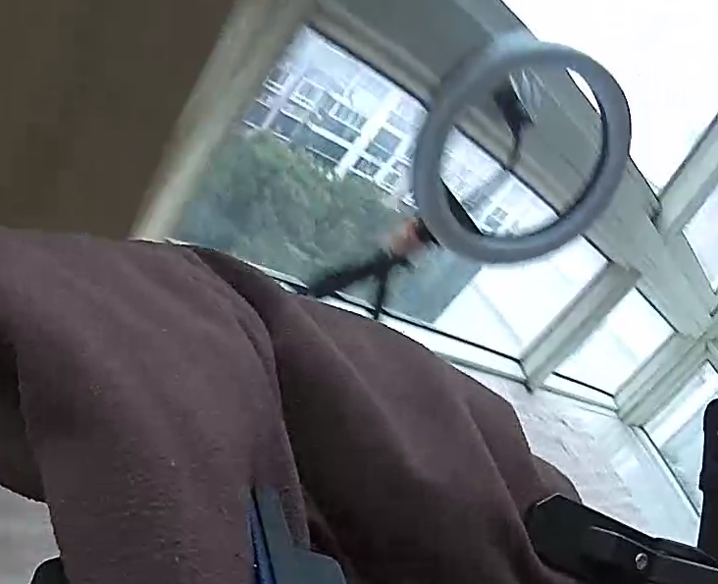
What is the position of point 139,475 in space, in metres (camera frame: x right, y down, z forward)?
(-0.033, 0.029, 0.086)

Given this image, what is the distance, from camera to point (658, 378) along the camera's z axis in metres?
1.59

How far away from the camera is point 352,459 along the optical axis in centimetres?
15.0

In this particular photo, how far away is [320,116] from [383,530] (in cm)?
56.2

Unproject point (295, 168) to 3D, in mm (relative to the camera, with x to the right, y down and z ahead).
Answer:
(-68, -140, 675)

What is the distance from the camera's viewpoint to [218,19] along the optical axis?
1.414 ft

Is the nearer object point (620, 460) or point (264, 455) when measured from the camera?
point (264, 455)

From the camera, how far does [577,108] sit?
72.8cm

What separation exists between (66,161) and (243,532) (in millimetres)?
402

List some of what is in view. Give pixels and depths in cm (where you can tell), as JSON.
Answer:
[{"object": "ring light", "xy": [523, 155]}, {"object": "brown fleece garment", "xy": [159, 391], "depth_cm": 10.1}]

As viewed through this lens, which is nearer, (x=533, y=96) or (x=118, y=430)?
(x=118, y=430)

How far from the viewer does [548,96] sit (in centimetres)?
70.3

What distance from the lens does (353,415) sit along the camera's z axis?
154 millimetres

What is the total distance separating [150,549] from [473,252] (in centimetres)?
61.6

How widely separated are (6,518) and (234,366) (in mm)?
275

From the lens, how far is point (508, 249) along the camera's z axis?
0.69 m

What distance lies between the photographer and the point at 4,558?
0.906 feet
